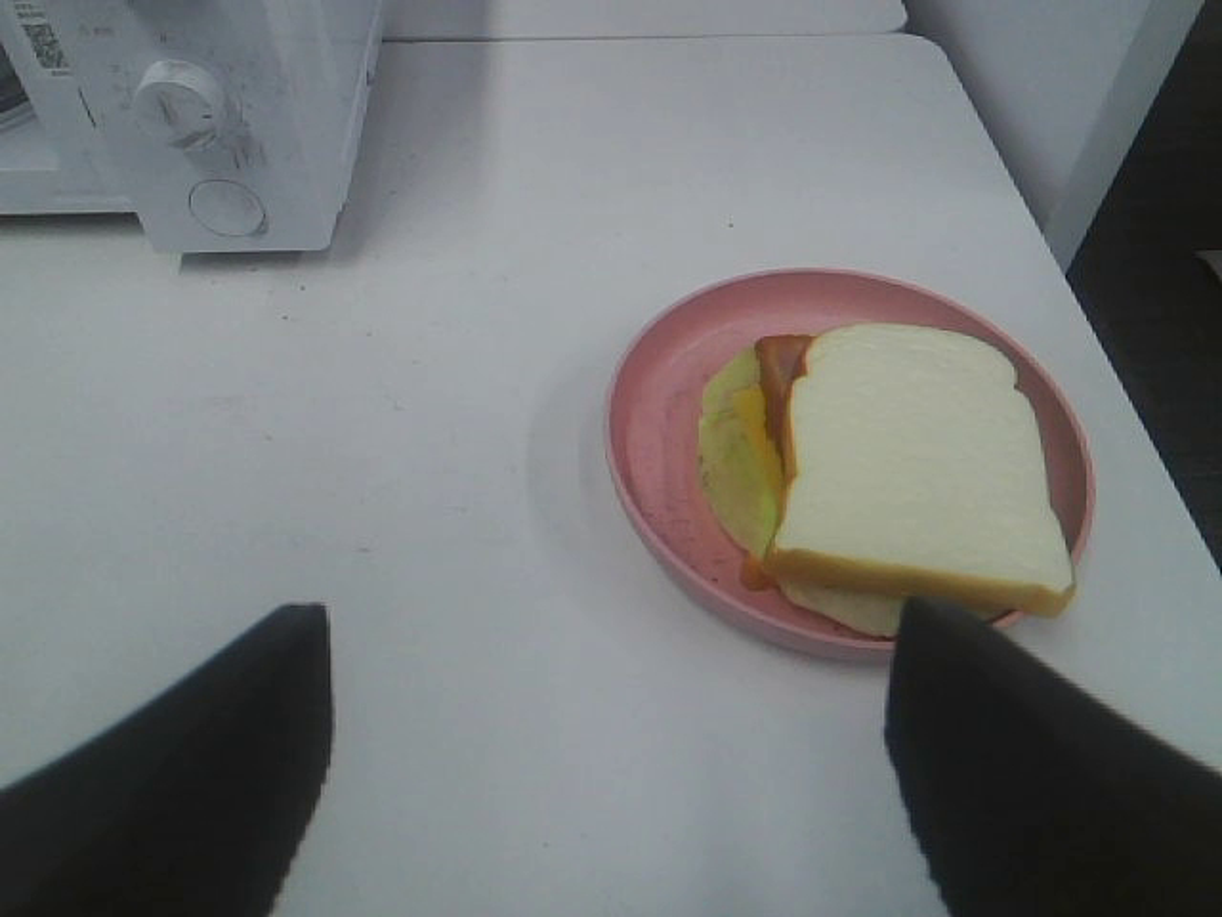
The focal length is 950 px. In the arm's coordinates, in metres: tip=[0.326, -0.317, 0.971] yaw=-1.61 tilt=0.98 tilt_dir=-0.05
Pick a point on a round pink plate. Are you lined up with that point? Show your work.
Round pink plate: pixel (659, 409)
Spot straight below the gripper: below the picture
Error right in the picture ≈ 0.034 m
Error up in the picture ≈ 0.220 m
Picture right, in the arm's axes = (cos(yaw), sin(yaw)) = (cos(-1.61), sin(-1.61)) = (-0.039, -0.999)
Picture up, in the arm's axes = (-sin(yaw), cos(yaw)) = (0.999, -0.039)
Move = error right × picture right + error up × picture up = 0.034 × (-0.039, -0.999) + 0.220 × (0.999, -0.039) = (0.218, -0.043) m
New position = tip + move = (0.326, -0.317) + (0.218, -0.043) = (0.544, -0.360) m
Length of the move = √(0.218² + (-0.043)²) = 0.222 m
Lined up (within 0.02 m)? 0.222 ≥ 0.02, so no
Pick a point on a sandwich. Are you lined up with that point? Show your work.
Sandwich: pixel (913, 474)
Spot straight below the gripper: below the picture
Error right in the picture ≈ 0.127 m
Error up in the picture ≈ 0.153 m
Picture right, in the arm's axes = (cos(yaw), sin(yaw)) = (cos(-1.61), sin(-1.61)) = (-0.039, -0.999)
Picture up, in the arm's axes = (-sin(yaw), cos(yaw)) = (0.999, -0.039)
Move = error right × picture right + error up × picture up = 0.127 × (-0.039, -0.999) + 0.153 × (0.999, -0.039) = (0.148, -0.133) m
New position = tip + move = (0.326, -0.317) + (0.148, -0.133) = (0.474, -0.450) m
Length of the move = √(0.148² + (-0.133)²) = 0.199 m
Lined up (within 0.02 m)? 0.199 ≥ 0.02, so no
